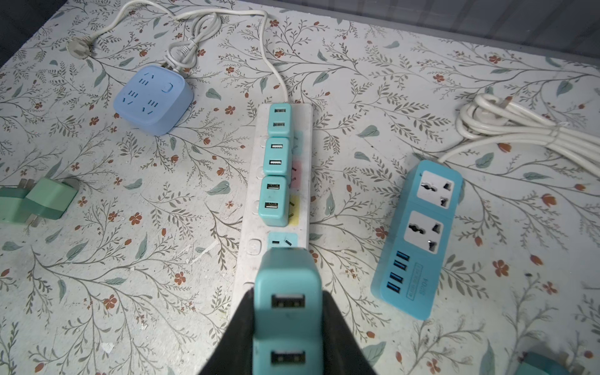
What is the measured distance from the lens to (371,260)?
248 millimetres

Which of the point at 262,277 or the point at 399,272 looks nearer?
the point at 262,277

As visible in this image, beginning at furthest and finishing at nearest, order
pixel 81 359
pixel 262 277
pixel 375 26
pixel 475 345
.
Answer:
pixel 375 26
pixel 81 359
pixel 475 345
pixel 262 277

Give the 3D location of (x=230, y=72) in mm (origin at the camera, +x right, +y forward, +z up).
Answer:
(-102, 367, 180)

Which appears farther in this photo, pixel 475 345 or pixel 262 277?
pixel 475 345

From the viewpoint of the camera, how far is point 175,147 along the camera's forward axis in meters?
0.33

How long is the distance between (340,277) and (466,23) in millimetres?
451

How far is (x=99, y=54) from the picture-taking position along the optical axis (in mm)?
414

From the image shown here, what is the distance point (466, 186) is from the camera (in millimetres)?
266

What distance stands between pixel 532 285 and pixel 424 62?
30.7 centimetres

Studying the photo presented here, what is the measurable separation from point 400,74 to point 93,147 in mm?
504

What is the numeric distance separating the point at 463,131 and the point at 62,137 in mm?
618

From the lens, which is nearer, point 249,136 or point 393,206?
point 393,206

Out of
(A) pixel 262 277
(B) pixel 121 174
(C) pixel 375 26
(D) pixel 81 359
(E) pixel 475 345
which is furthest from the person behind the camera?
(C) pixel 375 26

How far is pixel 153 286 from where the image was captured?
259 mm

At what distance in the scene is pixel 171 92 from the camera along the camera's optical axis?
32.3 cm

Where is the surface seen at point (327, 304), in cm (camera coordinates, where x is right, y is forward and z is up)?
(1.5, 8.5, -4.6)

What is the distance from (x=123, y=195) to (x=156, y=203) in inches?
2.16

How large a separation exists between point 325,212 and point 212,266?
155mm

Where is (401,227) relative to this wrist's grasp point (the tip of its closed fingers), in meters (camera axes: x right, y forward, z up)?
(0.123, 0.134, 0.005)

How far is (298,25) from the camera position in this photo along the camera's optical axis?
39.1cm

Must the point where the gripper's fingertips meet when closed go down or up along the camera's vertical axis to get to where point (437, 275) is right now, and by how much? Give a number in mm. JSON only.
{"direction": "down", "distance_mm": 37}

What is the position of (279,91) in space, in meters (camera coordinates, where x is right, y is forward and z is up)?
(-0.016, 0.344, 0.140)

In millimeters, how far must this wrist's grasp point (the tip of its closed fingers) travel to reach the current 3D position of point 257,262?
142

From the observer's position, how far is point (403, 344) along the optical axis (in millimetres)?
218

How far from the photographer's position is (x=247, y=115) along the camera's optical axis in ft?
1.09

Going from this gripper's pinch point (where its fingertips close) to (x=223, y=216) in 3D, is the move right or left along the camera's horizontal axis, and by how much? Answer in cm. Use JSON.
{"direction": "left", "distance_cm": 8.7}
